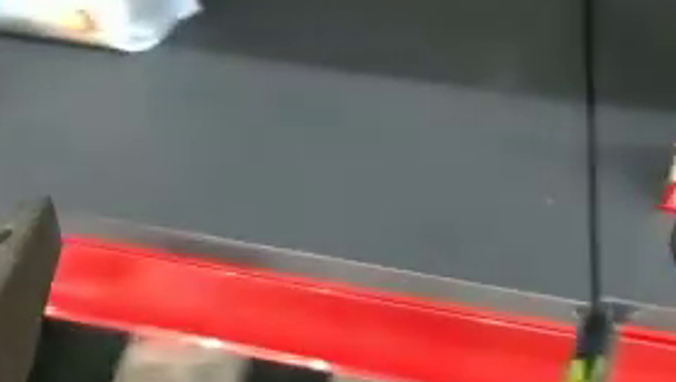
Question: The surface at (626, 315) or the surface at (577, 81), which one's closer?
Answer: The surface at (626, 315).

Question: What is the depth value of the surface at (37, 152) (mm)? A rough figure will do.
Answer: The camera is 366 millimetres from the surface at (37, 152).

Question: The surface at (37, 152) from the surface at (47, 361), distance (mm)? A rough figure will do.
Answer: I'd say 466 millimetres.

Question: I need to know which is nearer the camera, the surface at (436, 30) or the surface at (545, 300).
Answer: It looks like the surface at (545, 300) is nearer.

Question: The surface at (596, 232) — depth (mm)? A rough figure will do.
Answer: The depth is 342 millimetres.

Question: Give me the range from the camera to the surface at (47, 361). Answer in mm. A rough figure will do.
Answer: Looks like 769 millimetres.

